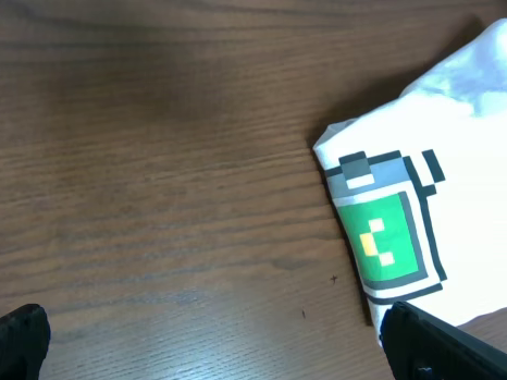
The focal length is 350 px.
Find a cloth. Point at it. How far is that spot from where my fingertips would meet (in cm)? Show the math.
Where the fingertips would meet: pixel (213, 321), depth ≈ 9.5 cm
Cloth: pixel (440, 164), depth ≈ 26.4 cm
Forward = object depth − fingertip depth = 26.4 − 9.5 = 16.9 cm
Right of the fingertips ≈ 16.9 cm
Down from the fingertips ≈ -5.8 cm
Distance = √(forward² + right² + down²) = √(16.9² + 16.9² + (-5.8)²) = 24.6 cm
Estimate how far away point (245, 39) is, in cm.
29.4
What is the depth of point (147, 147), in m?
0.267
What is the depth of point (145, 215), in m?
0.262
